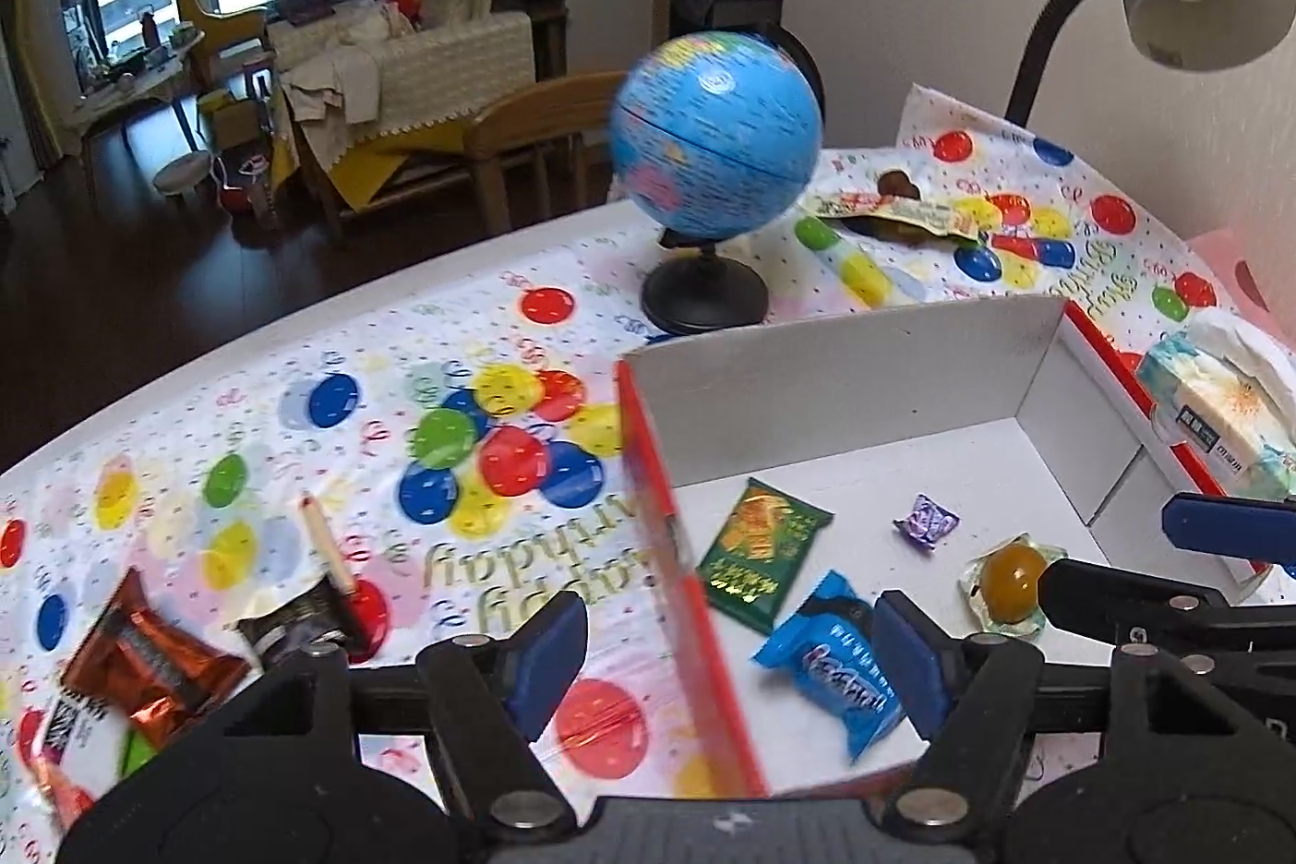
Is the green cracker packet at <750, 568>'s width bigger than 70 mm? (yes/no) no
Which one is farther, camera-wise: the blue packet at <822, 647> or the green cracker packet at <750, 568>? The green cracker packet is more distant.
